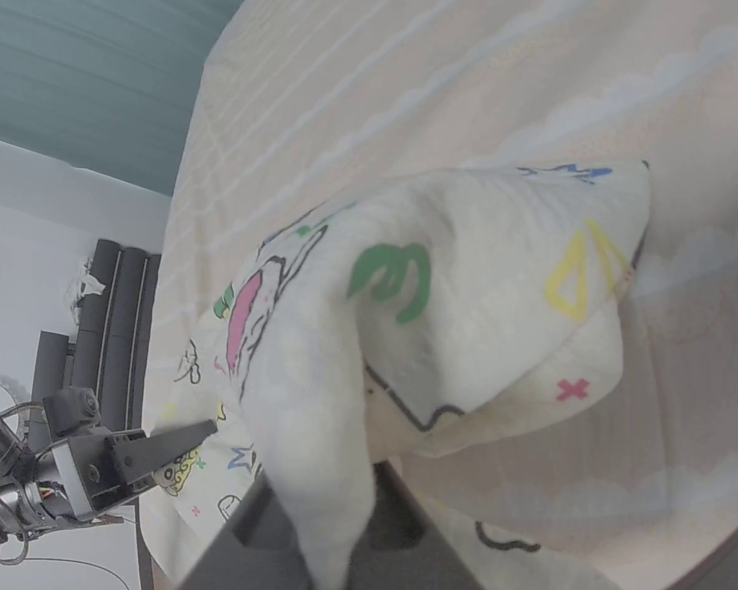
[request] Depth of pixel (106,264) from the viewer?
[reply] 158.0 cm
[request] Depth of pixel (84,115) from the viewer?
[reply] 117.5 cm
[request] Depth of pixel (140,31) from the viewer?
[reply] 90.7 cm
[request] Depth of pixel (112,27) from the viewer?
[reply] 83.2 cm
